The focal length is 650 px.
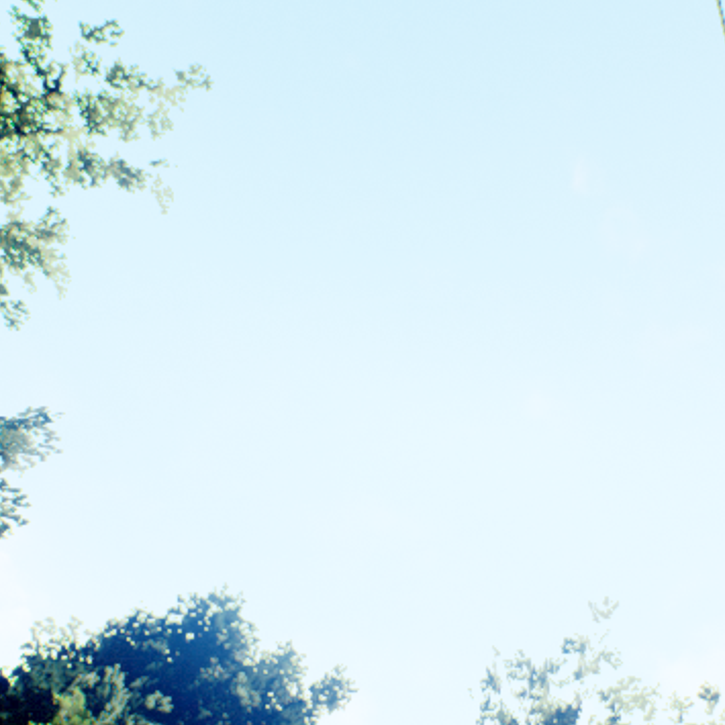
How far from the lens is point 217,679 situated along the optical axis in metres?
55.1

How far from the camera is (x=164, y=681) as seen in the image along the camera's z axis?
5647 cm

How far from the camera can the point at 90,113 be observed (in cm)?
1646

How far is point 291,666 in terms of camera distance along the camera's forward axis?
65.0 m

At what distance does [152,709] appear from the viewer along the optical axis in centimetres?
5155

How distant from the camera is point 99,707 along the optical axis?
47944 mm

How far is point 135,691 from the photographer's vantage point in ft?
164

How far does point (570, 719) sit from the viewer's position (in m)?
30.9

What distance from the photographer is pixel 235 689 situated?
54.6m
